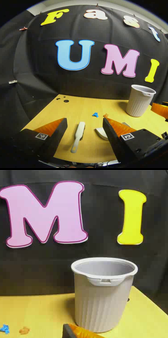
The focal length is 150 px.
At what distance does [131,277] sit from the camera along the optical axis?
42.2 centimetres

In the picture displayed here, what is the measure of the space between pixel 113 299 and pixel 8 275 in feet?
1.649

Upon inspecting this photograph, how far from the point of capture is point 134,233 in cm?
75.4

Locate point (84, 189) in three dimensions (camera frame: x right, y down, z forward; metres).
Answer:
(0.031, -0.334, 0.625)

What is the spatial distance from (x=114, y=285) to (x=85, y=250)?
0.349 metres

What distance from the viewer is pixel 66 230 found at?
2.106 feet

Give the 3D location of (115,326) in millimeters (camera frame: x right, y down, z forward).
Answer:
(146, 296, 485)

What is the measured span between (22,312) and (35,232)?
16.42 inches

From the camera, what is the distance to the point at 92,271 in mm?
592

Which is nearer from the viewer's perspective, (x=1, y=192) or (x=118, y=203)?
(x=1, y=192)

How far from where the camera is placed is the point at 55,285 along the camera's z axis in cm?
71.0

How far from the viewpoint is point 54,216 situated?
0.607 meters

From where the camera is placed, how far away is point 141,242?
0.782 metres

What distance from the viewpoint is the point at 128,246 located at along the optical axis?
30.02 inches

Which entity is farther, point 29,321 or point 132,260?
point 132,260

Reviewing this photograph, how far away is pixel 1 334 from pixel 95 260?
0.491 meters

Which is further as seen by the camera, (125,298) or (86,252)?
(86,252)

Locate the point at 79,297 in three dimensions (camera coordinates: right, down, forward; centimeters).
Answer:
(-0.8, 16.1, 45.9)

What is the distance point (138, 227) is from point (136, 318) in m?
0.497

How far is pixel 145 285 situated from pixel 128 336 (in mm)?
512

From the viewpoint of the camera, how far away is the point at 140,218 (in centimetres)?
73.9
